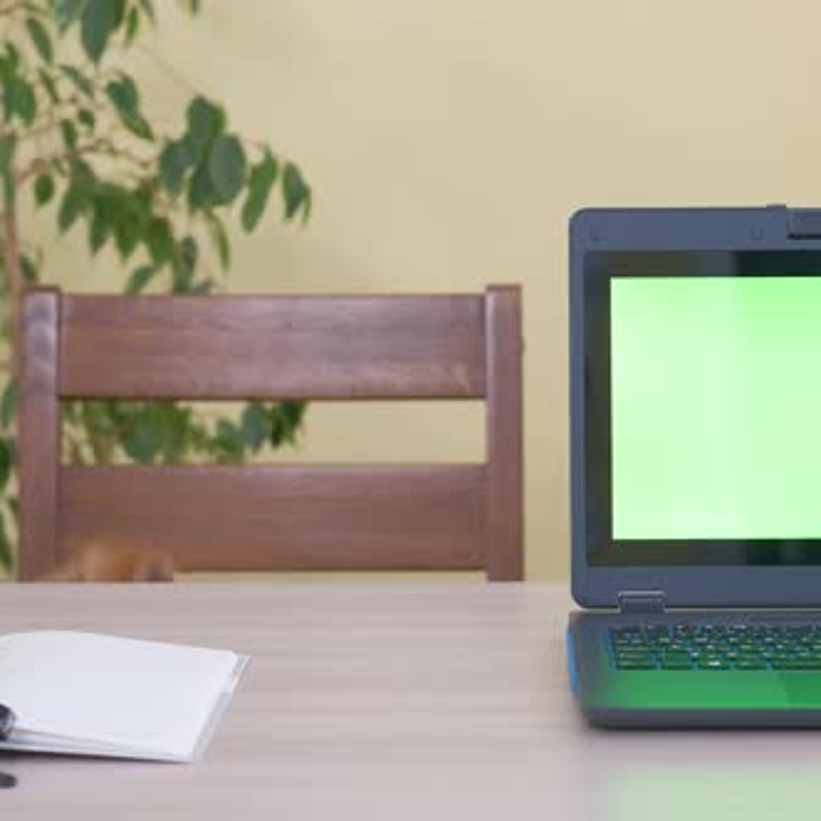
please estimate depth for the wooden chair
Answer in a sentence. The wooden chair has a depth from the camera of 218 centimeters.
